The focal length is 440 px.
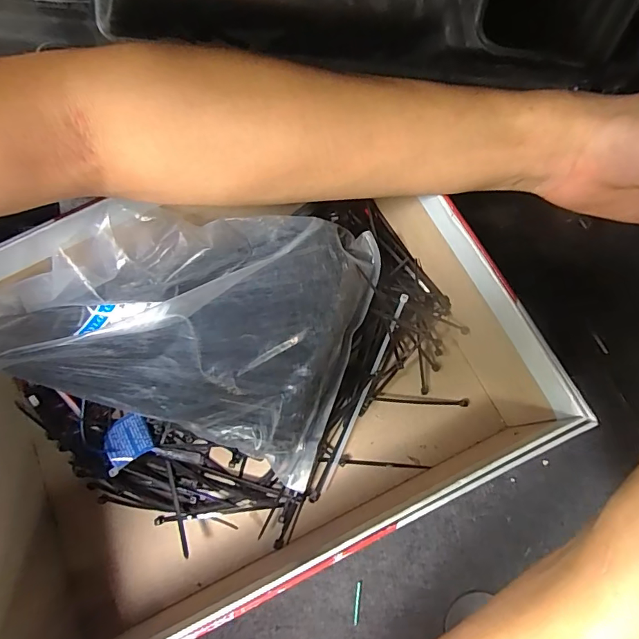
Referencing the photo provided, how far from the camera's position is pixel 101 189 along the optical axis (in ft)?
0.751

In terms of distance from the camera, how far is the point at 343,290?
29.5 centimetres

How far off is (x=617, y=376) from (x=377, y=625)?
0.236 m

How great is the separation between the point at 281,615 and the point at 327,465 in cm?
9.9

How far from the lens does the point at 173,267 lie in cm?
27.0

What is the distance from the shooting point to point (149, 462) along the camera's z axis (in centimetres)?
30.9

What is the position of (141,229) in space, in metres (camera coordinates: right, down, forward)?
(-0.110, -0.056, 0.272)

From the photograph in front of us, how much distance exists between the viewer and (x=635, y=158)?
0.639 feet

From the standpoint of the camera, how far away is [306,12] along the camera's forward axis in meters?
0.215

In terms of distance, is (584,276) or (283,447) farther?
(584,276)

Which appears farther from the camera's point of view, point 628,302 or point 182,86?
point 628,302

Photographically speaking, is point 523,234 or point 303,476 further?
point 523,234

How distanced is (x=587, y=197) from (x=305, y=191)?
14.7cm

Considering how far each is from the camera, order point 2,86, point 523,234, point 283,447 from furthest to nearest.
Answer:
point 523,234, point 283,447, point 2,86

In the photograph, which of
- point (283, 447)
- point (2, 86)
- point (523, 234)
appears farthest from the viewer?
point (523, 234)

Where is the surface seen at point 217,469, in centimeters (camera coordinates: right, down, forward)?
(-7.0, 10.4, 30.5)

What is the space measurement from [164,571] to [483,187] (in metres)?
0.307

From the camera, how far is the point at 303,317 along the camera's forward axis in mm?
281

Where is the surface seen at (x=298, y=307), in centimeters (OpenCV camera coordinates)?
(-1.3, -0.8, 28.1)

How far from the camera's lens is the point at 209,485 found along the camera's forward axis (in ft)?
0.985

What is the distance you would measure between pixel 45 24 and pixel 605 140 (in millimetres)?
282

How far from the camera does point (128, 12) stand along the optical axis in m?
0.214

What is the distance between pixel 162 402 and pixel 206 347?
4.9 centimetres
